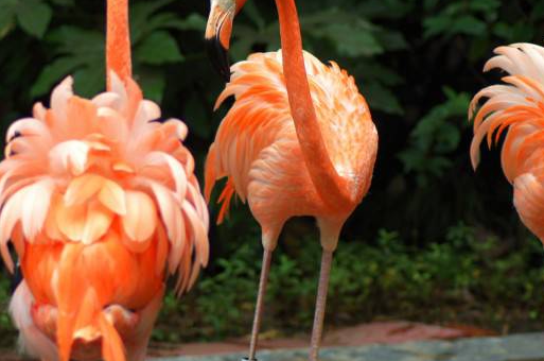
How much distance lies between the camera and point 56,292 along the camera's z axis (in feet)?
22.5

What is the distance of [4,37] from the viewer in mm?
15019

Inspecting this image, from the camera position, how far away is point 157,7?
14406mm

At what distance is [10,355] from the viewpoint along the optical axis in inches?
471

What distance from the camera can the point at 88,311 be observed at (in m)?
6.85

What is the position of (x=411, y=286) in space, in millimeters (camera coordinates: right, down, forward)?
(710, 535, 14475)

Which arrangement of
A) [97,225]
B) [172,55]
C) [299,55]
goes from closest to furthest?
[97,225]
[299,55]
[172,55]

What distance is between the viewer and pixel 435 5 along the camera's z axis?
50.0ft

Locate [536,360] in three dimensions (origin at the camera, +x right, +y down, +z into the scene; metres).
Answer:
(1.17, 0.79, 12.60)

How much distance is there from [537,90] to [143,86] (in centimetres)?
447

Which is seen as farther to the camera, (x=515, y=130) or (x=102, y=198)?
(x=515, y=130)

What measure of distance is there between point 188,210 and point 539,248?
8.36 m

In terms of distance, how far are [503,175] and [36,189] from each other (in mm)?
9371

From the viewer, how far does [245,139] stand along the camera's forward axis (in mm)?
10046

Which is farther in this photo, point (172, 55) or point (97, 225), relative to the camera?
point (172, 55)

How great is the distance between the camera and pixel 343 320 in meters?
14.2

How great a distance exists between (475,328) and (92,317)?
7.04 meters

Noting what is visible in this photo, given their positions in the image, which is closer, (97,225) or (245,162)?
(97,225)

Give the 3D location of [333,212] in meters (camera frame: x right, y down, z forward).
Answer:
(0.21, 0.11, 9.63)

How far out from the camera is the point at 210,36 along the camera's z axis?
7.80 metres

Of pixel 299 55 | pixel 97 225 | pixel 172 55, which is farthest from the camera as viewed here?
pixel 172 55

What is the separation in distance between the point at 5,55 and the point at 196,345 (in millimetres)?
2645

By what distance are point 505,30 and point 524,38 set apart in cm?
31
